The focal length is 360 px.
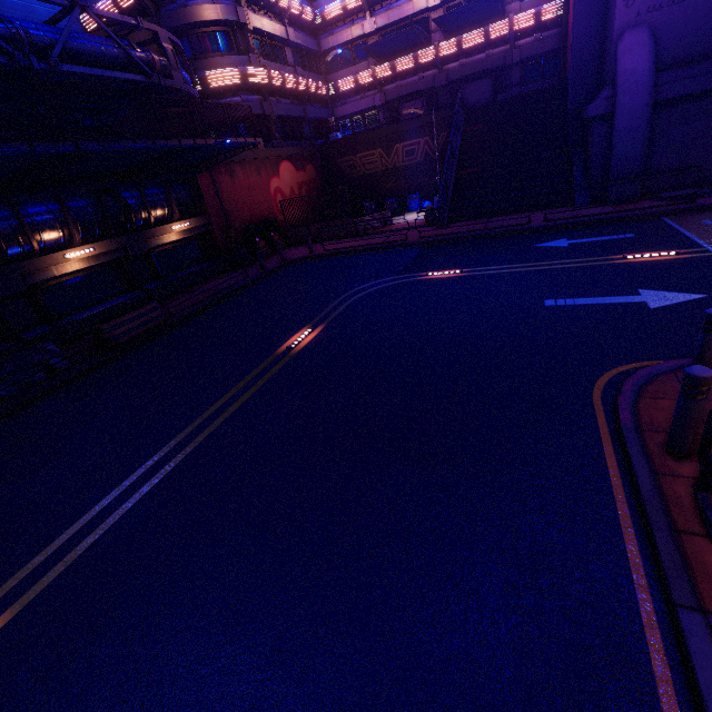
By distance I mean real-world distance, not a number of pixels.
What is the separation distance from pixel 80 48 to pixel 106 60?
952 millimetres

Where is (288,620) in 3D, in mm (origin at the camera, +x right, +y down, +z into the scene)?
(-647, 2540, 3422)

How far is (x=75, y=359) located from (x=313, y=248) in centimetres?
1348

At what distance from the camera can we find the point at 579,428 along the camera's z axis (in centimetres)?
480

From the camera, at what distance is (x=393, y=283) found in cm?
1245

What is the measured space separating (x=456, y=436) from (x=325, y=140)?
105ft

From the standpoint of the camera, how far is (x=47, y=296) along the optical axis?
13.6 metres

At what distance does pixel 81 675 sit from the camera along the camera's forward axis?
3363mm

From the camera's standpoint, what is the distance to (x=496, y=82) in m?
26.4

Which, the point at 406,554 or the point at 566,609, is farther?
the point at 406,554

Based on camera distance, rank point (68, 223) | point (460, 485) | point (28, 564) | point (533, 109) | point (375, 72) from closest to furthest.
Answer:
point (460, 485)
point (28, 564)
point (68, 223)
point (533, 109)
point (375, 72)

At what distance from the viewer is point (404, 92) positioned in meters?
28.5

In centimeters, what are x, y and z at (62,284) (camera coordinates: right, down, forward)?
(-1154, -283, 1402)

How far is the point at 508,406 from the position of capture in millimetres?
5488

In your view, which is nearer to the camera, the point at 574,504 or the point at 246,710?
the point at 246,710

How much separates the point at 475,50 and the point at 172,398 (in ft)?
105

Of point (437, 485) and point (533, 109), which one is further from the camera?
point (533, 109)

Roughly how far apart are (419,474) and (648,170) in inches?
727

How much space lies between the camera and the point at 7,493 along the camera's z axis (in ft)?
20.2

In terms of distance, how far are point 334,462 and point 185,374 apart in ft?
18.9

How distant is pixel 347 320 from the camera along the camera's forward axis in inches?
398

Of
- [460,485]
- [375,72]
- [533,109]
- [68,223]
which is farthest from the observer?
[375,72]

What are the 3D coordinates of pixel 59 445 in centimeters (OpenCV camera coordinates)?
(-604, 182, 725)
